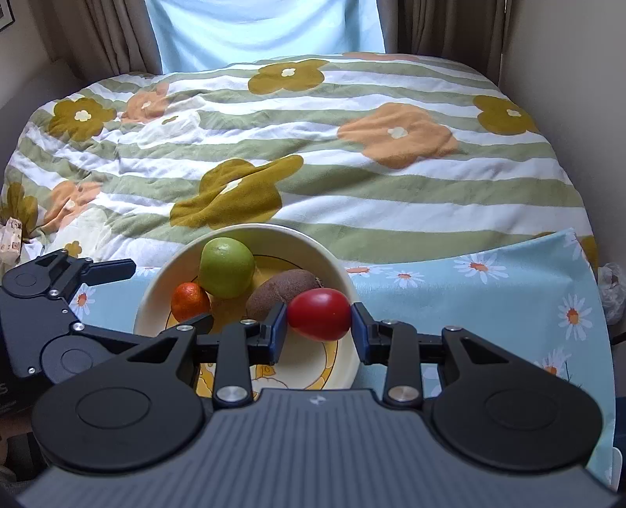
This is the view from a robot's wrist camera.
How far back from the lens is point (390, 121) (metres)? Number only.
0.678

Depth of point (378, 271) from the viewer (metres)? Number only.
0.286

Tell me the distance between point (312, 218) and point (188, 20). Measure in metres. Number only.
1.294

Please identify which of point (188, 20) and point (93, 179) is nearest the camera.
point (93, 179)

